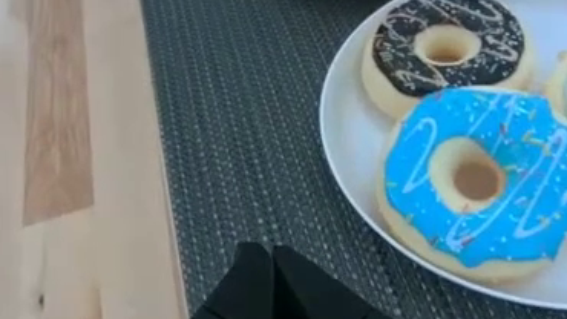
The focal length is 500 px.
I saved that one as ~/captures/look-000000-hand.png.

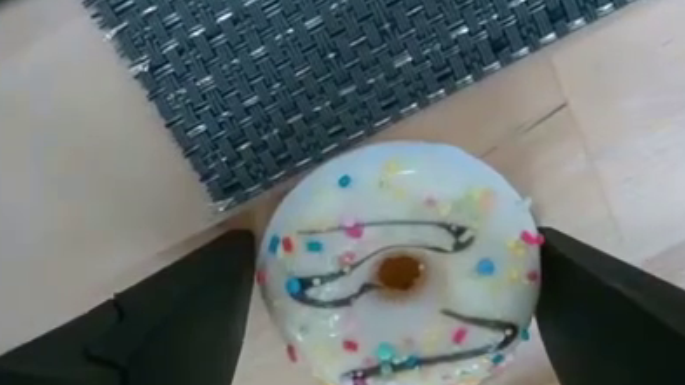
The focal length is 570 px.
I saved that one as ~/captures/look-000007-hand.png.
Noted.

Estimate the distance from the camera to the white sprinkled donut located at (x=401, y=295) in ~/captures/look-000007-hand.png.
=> 9.2 cm.
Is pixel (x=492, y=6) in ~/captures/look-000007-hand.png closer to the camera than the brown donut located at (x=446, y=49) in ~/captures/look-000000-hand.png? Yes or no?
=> Yes.
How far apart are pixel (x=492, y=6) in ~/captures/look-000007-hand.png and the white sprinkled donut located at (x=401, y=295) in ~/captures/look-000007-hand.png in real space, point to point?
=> 4.9 cm.
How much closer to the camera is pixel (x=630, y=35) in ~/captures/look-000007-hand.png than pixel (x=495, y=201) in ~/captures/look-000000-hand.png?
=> 11.6 cm.
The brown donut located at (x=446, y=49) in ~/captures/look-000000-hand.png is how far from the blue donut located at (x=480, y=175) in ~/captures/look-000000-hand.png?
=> 7.8 cm.
